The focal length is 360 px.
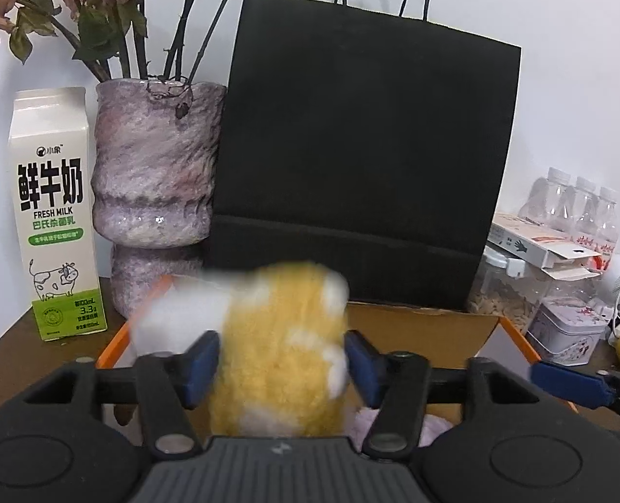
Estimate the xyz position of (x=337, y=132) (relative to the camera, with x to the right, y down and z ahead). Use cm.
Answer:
(2.4, -9.8, 28.8)

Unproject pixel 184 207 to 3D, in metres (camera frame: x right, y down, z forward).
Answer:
(-0.109, -0.039, 0.301)

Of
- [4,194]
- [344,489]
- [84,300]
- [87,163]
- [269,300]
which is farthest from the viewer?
[4,194]

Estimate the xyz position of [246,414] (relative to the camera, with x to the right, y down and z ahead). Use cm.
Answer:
(-2.0, 5.3, 10.8)

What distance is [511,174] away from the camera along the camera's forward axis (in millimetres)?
417

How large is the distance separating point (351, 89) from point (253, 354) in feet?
0.775

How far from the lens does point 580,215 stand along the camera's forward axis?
423mm

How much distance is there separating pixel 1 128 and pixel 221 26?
1.143 ft

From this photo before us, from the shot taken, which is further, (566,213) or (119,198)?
(566,213)

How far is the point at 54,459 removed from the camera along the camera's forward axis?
43 millimetres

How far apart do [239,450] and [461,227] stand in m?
0.302

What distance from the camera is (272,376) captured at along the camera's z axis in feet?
0.371

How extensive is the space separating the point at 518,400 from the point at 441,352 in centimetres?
27.9

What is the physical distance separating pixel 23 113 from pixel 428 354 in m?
0.435

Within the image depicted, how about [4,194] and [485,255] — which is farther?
[4,194]

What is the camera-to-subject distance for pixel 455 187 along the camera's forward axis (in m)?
0.300

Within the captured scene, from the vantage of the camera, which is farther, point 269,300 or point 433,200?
point 433,200

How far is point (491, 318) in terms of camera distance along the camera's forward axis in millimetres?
326

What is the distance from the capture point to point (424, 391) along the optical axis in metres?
0.082

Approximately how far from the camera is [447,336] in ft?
1.083

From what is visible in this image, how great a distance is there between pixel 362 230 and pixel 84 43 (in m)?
0.300

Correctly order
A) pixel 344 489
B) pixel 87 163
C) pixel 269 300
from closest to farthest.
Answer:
pixel 344 489, pixel 269 300, pixel 87 163

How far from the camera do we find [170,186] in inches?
11.17
